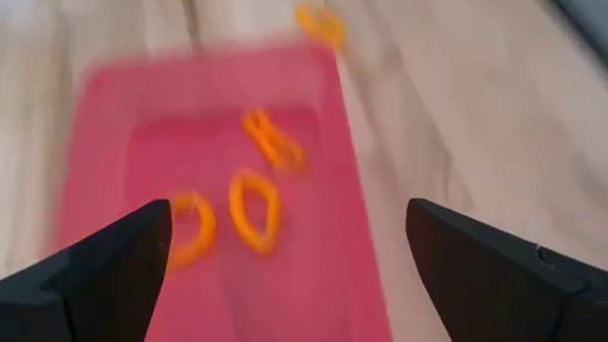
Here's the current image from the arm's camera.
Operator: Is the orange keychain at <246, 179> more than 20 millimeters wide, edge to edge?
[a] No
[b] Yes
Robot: b
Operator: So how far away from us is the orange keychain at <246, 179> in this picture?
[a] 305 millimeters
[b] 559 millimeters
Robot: a
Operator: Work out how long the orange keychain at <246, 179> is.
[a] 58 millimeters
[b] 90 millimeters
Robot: a
